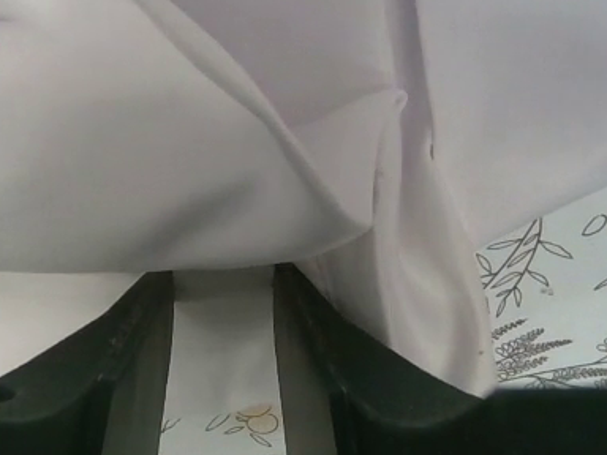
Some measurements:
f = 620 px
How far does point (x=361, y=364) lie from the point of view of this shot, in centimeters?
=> roughly 8.9 centimeters
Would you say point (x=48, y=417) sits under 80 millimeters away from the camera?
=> yes
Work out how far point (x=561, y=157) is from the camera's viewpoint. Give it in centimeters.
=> roughly 13.8 centimeters
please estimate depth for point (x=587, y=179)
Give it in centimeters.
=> roughly 14.1 centimeters
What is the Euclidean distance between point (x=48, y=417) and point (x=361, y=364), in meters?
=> roughly 0.046 meters
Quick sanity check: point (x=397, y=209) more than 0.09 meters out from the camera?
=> yes
